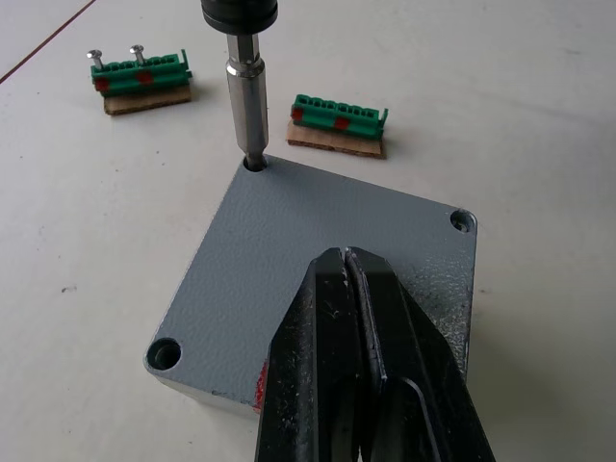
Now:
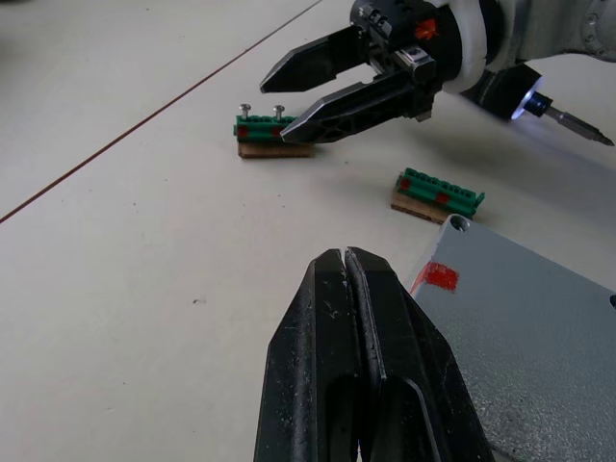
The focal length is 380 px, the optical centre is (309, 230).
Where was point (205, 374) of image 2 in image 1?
[79, 369]
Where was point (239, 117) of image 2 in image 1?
[93, 68]
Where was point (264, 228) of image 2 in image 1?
[141, 193]
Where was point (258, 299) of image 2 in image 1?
[137, 275]
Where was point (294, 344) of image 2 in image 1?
on the gripper
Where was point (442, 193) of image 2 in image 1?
[341, 118]
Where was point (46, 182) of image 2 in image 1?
out of view
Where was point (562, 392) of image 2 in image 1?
hidden
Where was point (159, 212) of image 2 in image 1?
[15, 196]
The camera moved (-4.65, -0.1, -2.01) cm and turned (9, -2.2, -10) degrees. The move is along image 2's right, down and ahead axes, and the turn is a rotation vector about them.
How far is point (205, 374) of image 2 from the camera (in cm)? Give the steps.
In image 1: (79, 369)
Lens distortion: small
Without the rotation = (79, 369) rotated by (-9, 2.2, 10) degrees = (58, 393)
Shift in x = 58 − 205 = -147 px
Pixels from centre = 58 − 309 = -251 px
Depth = (focal length × move right − pixels from centre × move ahead) / shift = (380 × (-4.65) − (-251) × (-2.01)) / (-147) = (-1767 − 504.51) / (-147) = -2271.51 / (-147) = 15.5 cm
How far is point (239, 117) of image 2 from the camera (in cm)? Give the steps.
In image 1: (93, 68)
Lens distortion: small
Without the rotation = (93, 68) rotated by (-9, 2.2, 10) degrees = (147, 106)
Shift in x = 147 − 239 = -92 px
Pixels from centre = 147 − 309 = -162 px
Depth = (focal length × move right − pixels from centre × move ahead) / shift = (380 × (-4.65) − (-162) × (-2.01)) / (-92) = (-1767 − 325.62) / (-92) = -2092.62 / (-92) = 22.7 cm
